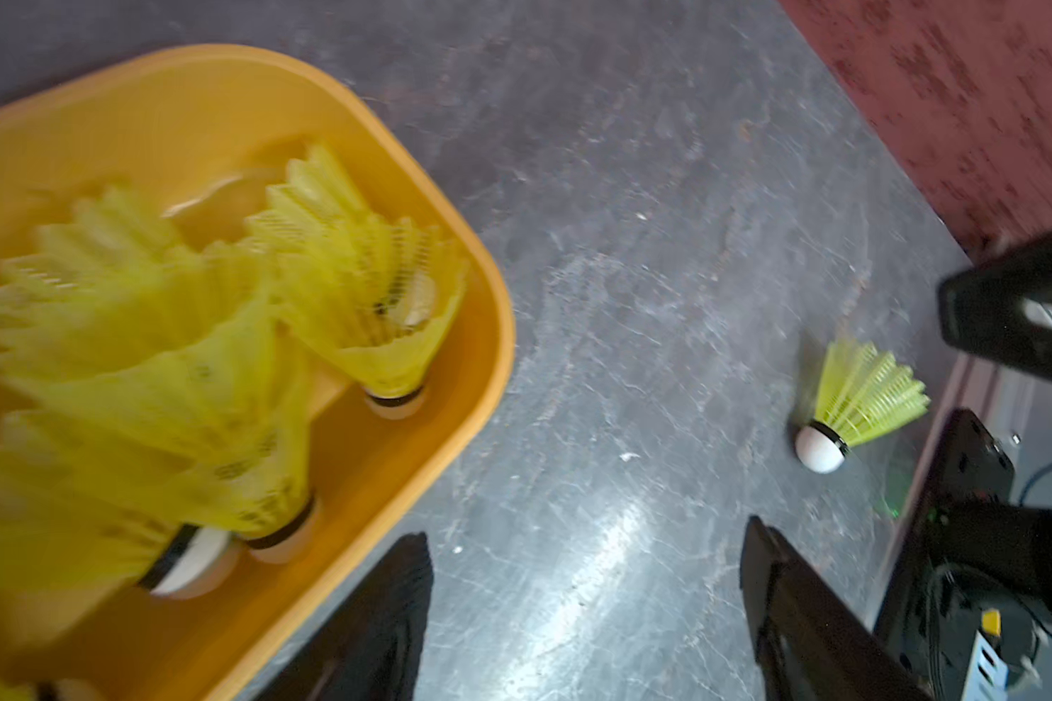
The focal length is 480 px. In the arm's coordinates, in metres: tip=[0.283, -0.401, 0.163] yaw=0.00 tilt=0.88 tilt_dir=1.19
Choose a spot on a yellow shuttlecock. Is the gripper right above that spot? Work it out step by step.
Yellow shuttlecock: at (48, 548)
Going straight down, the gripper lands at: (457, 500)
Offset right in the picture ≈ -0.126 m
Offset up in the picture ≈ -0.007 m
Picture right, in the arm's axes = (cos(yaw), sin(yaw)) = (cos(0.00), sin(0.00)) = (1.000, 0.000)
Picture up, in the arm's axes = (-sin(yaw), cos(yaw)) = (0.000, 1.000)
Move = offset right * picture right + offset up * picture up = -0.126 * (1.000, 0.000) + (-0.007) * (0.000, 1.000) = (-0.126, -0.007) m
Target = tip + move = (0.283, -0.401) + (-0.126, -0.007) = (0.157, -0.408) m
Length of the move = sqrt((-0.126)^2 + (-0.007)^2) = 0.126 m
Lined up (within 0.02 m)? 0.126 >= 0.02, so no
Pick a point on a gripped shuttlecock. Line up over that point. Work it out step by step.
Gripped shuttlecock: at (870, 395)
Going straight down, the gripper lands at: (457, 500)
Offset right in the picture ≈ 0.240 m
Offset up in the picture ≈ 0.051 m
Picture right, in the arm's axes = (cos(yaw), sin(yaw)) = (cos(0.00), sin(0.00)) = (1.000, 0.000)
Picture up, in the arm's axes = (-sin(yaw), cos(yaw)) = (0.000, 1.000)
Move = offset right * picture right + offset up * picture up = 0.240 * (1.000, 0.000) + 0.051 * (0.000, 1.000) = (0.240, 0.051) m
Target = tip + move = (0.283, -0.401) + (0.240, 0.051) = (0.523, -0.350) m
Length of the move = sqrt(0.240^2 + 0.051^2) = 0.245 m
Lined up to begin with (within 0.02 m)? 0.245 >= 0.02, so no
